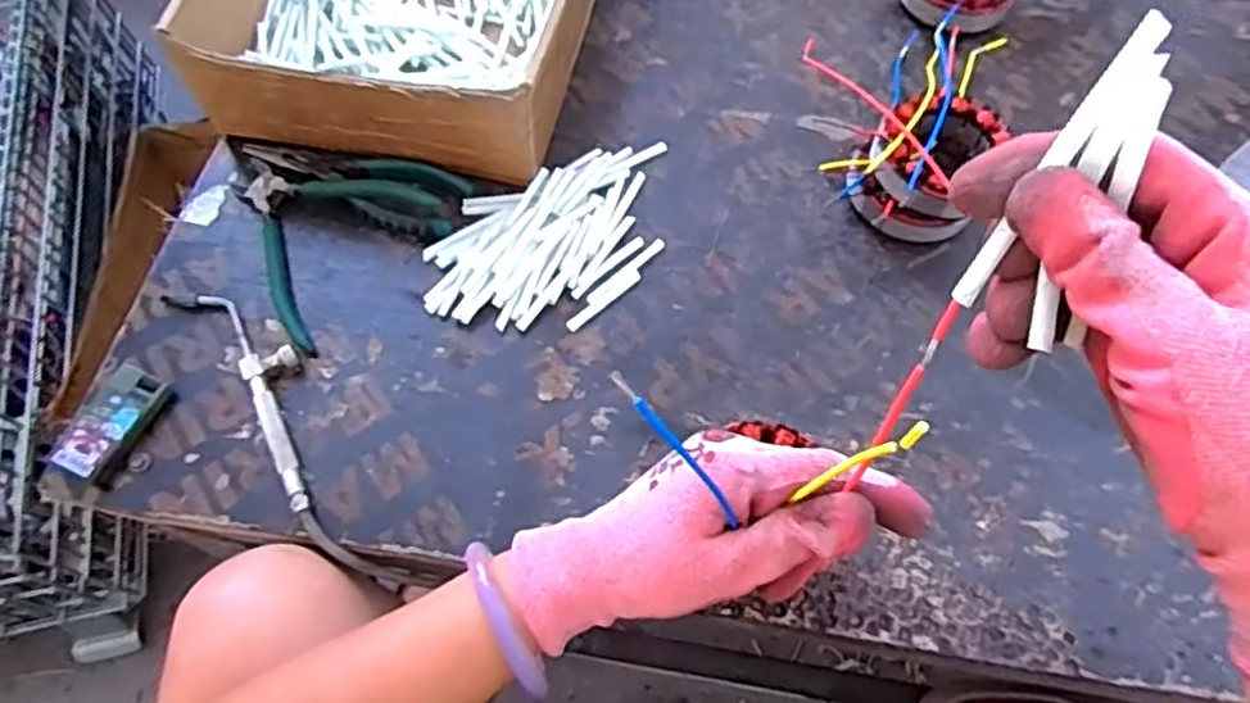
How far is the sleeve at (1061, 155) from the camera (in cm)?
22.2
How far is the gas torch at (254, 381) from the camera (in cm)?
49.6
